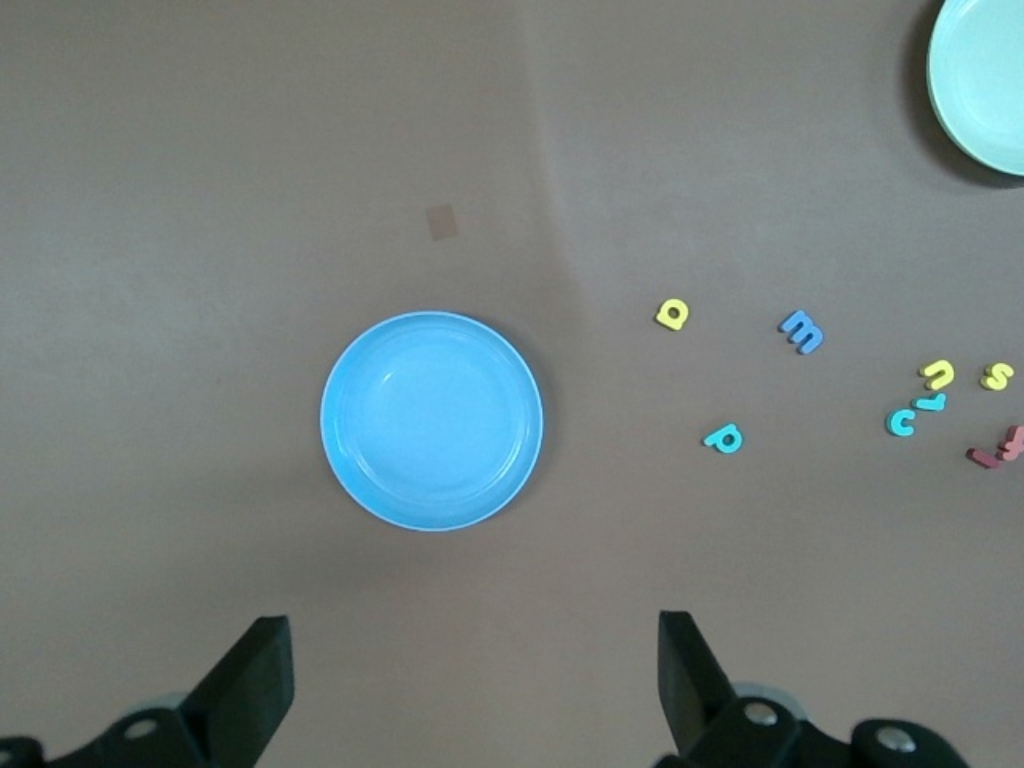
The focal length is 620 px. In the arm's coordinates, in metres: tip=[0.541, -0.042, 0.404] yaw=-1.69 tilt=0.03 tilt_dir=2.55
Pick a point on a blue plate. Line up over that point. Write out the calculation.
Blue plate: pixel (432, 415)
Spot straight below the gripper: (513, 407)
Offset right in the picture ≈ -0.074 m
Offset up in the picture ≈ -0.007 m
Picture right, in the arm's axes = (cos(yaw), sin(yaw)) = (cos(-1.69), sin(-1.69)) = (-0.119, -0.993)
Picture up, in the arm's axes = (-sin(yaw), cos(yaw)) = (0.993, -0.119)
Move = offset right × picture right + offset up × picture up = -0.074 × (-0.119, -0.993) + (-0.007) × (0.993, -0.119) = (0.002, 0.074) m
Goal = tip + move = (0.541, -0.042) + (0.002, 0.074) = (0.543, 0.032) m
Length of the move = √(0.002² + 0.074²) = 0.074 m
Lined up to begin with (within 0.02 m)? 0.074 ≥ 0.02, so no
